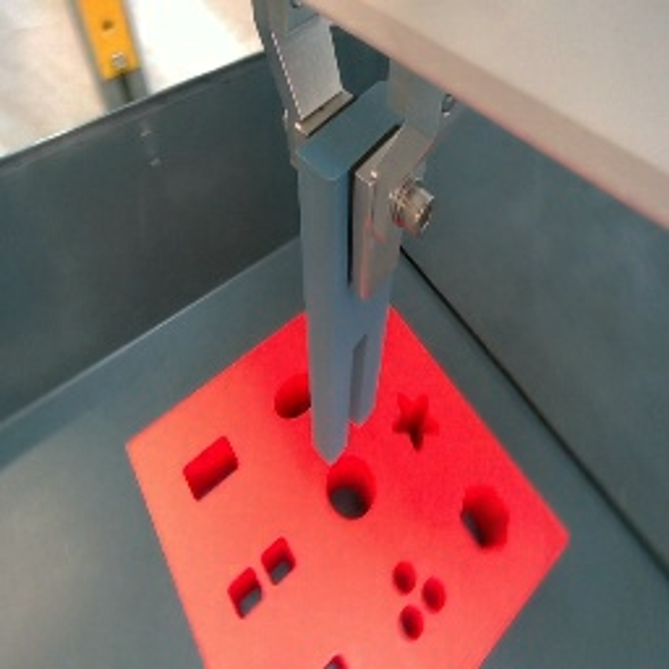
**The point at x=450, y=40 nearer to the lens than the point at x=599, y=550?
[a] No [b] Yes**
[b]

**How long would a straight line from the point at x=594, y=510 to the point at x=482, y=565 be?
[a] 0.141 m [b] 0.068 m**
[a]

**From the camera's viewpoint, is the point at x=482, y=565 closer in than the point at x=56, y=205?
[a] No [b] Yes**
[b]

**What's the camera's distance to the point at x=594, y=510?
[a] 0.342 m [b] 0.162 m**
[a]

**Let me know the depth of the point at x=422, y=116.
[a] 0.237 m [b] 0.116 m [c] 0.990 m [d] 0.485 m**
[b]

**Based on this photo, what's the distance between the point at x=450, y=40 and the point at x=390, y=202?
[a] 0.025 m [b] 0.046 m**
[b]

